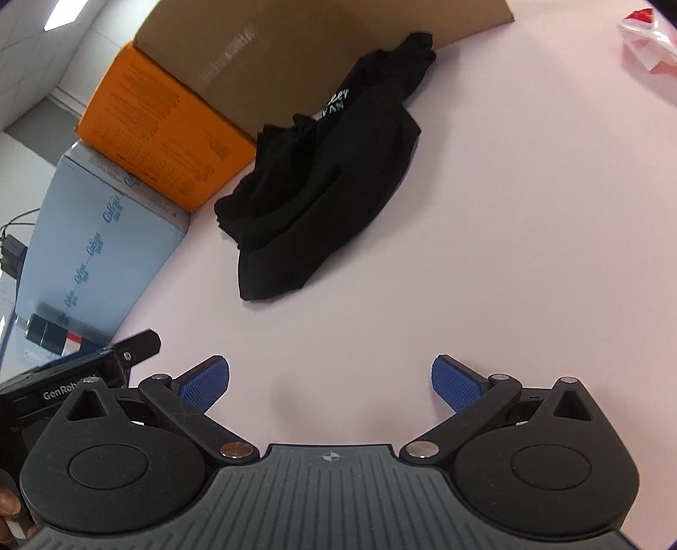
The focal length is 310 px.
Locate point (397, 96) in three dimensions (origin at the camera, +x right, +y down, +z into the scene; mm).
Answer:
(62, -172, 251)

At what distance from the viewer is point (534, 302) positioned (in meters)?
0.135

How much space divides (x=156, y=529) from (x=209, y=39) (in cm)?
43.2

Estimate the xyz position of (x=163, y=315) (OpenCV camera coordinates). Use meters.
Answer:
(-0.243, 0.044, 0.422)

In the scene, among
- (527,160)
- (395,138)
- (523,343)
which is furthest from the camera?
(395,138)

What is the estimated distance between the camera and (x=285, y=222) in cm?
27.3

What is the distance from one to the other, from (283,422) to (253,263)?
0.139 m

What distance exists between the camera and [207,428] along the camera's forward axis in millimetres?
65

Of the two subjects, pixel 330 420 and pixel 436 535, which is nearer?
pixel 436 535

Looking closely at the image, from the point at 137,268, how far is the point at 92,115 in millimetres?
297

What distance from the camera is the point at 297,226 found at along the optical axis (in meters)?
0.250

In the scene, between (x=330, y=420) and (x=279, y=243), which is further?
(x=279, y=243)

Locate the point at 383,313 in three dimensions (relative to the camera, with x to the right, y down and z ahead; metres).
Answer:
(0.033, 0.017, 0.191)

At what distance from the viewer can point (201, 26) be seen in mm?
262

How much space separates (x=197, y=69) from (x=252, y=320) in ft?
1.069

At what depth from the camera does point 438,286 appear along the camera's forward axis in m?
0.175

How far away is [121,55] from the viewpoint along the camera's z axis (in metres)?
0.269

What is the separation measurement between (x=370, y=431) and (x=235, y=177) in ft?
1.397

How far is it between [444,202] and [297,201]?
0.438 ft

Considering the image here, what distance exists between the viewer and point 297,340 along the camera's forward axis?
0.227m

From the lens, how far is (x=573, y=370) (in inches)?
4.32

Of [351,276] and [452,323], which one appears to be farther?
[351,276]

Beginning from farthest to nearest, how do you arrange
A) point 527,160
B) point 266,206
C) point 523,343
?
point 266,206, point 527,160, point 523,343
